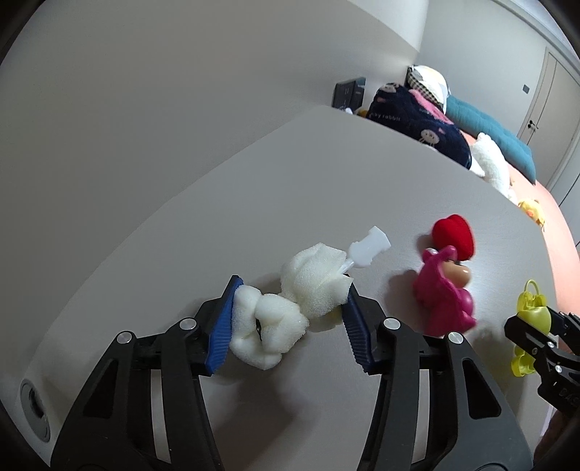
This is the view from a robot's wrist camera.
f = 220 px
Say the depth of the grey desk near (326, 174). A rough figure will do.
The grey desk near (326, 174) lies at roughly 23 cm from the camera.
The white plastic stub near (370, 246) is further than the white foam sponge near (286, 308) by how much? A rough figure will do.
The additional distance from the camera to the white plastic stub near (370, 246), beyond the white foam sponge near (286, 308), is 4 cm.
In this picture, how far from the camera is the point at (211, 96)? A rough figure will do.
From the lens, the point at (211, 96) is about 17 cm away.
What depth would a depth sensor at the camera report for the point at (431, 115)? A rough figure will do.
The point at (431, 115) sits 44 cm from the camera.
